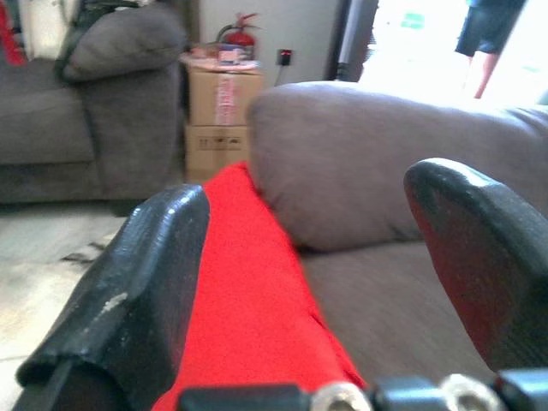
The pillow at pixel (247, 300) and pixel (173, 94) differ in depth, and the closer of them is the pillow at pixel (247, 300).
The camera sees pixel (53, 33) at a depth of 890 mm.
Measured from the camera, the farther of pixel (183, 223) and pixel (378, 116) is pixel (378, 116).
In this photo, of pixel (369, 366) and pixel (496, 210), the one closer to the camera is pixel (496, 210).
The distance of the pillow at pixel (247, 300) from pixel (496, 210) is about 259 mm.
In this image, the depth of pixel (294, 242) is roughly 415 mm.
